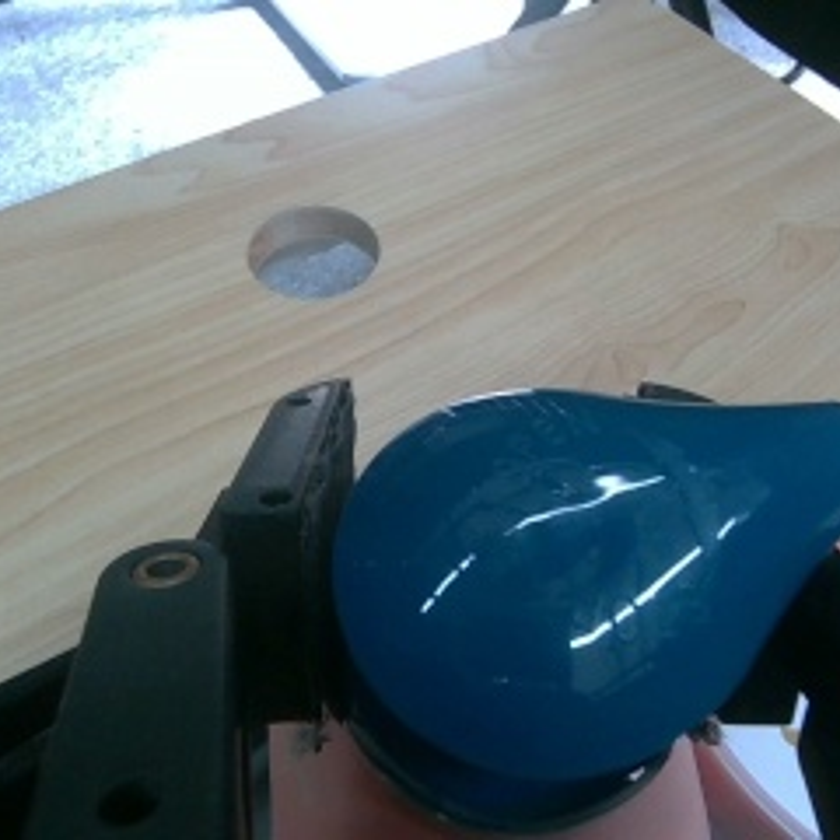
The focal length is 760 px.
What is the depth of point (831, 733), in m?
0.071
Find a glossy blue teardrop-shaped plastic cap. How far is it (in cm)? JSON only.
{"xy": [586, 537], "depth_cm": 7.3}
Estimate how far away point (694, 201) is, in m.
0.314
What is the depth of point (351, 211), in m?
0.302
